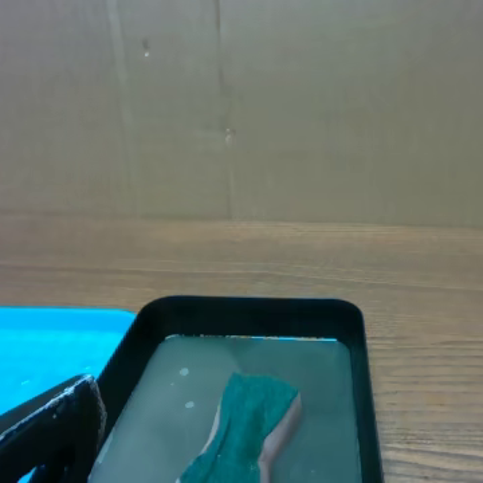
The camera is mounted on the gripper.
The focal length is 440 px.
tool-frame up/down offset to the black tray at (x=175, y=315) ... Down by 0.150 meters.
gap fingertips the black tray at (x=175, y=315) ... 0.315 meters.
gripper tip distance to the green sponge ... 0.206 meters.
